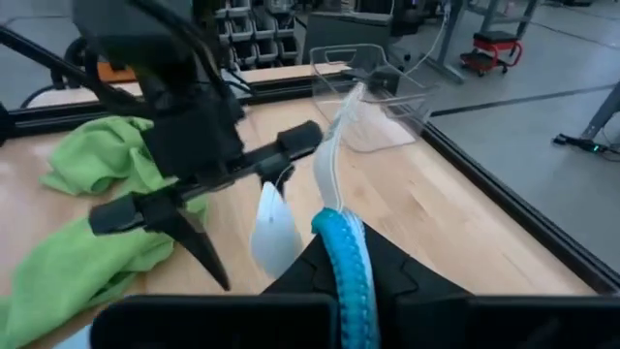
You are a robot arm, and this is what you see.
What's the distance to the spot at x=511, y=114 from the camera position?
2.510 meters
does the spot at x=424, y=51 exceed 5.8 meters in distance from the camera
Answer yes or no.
no
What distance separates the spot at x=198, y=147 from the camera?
0.206 meters
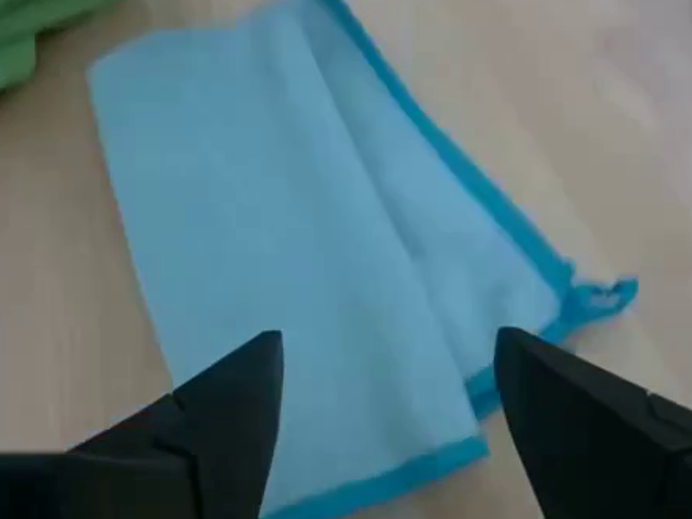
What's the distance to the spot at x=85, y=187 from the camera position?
0.186 meters
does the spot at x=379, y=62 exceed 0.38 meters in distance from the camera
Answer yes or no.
no
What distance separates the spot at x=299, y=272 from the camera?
0.175 meters
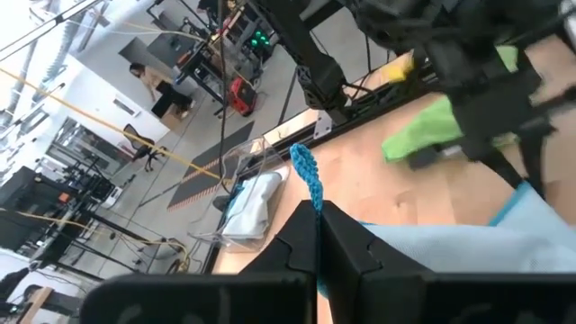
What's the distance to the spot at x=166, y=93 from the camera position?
5.325 meters
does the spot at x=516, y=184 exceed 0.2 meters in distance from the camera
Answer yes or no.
yes
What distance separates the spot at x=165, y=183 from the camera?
4.431 meters
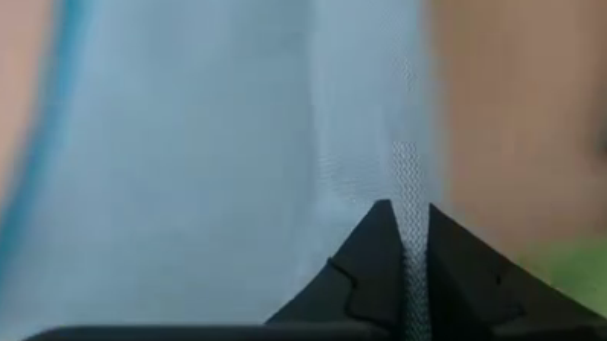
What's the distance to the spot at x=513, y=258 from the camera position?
0.142 meters
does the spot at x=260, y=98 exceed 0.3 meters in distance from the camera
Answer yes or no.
no
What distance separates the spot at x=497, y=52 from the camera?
0.158 meters
